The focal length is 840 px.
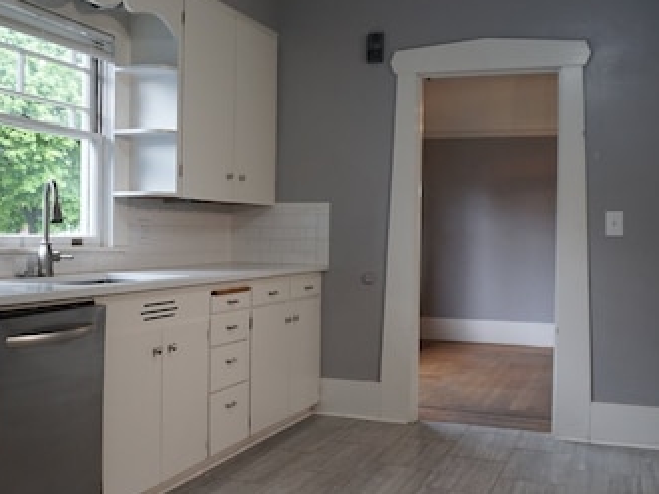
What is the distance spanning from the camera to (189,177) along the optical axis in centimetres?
404

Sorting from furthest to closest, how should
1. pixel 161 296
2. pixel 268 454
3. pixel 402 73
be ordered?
pixel 402 73 → pixel 268 454 → pixel 161 296

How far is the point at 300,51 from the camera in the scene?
16.9 ft

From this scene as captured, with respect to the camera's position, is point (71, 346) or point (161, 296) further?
point (161, 296)

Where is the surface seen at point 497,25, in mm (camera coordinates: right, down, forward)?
(933, -1250, 4838)

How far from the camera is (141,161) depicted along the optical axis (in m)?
4.02

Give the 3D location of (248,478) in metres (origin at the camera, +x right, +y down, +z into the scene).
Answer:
(-0.36, 1.02, 3.69)

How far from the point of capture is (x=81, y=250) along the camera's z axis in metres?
3.67

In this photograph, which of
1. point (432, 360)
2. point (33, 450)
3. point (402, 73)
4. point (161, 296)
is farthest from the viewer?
point (432, 360)

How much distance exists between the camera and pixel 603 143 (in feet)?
15.4

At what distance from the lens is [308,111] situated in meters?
5.14

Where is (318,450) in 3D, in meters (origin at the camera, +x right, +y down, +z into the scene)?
(-0.06, 1.02, 4.23)

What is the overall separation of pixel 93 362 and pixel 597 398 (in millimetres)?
2961

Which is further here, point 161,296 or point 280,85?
point 280,85

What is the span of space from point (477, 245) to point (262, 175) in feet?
13.7

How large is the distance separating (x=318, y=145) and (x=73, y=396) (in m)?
2.79

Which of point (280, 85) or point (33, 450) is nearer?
point (33, 450)

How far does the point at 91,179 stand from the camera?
12.7 ft

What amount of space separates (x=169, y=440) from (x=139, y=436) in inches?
9.0

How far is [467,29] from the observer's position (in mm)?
4879

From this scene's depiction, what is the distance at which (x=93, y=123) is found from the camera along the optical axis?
151 inches

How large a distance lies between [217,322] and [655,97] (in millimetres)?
2634

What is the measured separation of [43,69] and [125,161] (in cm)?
70
